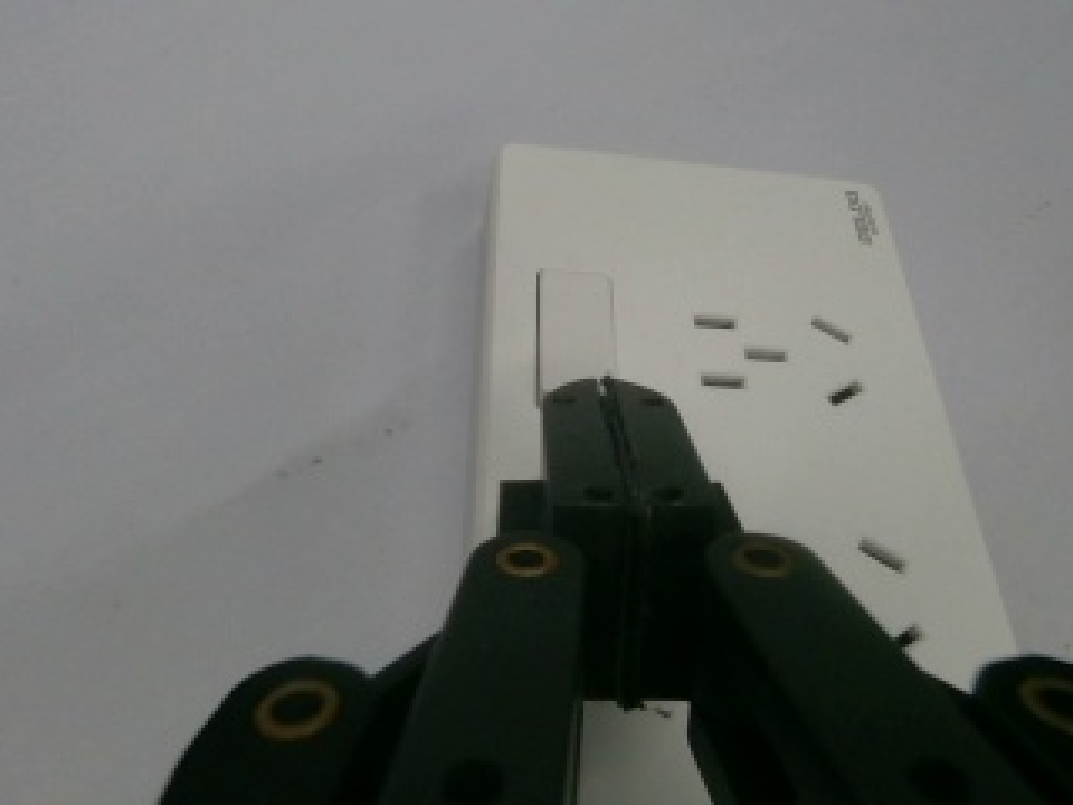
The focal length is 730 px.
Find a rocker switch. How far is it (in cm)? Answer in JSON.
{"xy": [575, 337], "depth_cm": 12.9}
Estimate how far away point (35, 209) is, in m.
0.157
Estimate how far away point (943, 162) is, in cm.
20.6
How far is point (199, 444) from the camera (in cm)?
13.6
